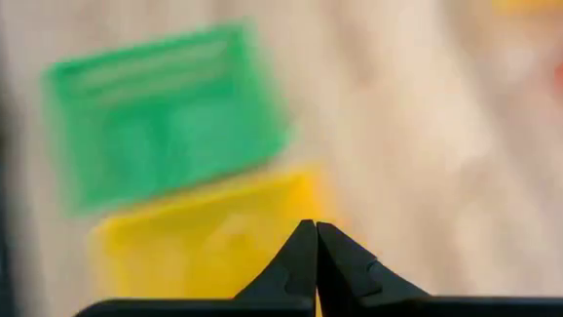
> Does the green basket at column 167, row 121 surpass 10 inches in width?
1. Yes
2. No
2
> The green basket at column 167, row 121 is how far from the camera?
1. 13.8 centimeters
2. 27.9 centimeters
2
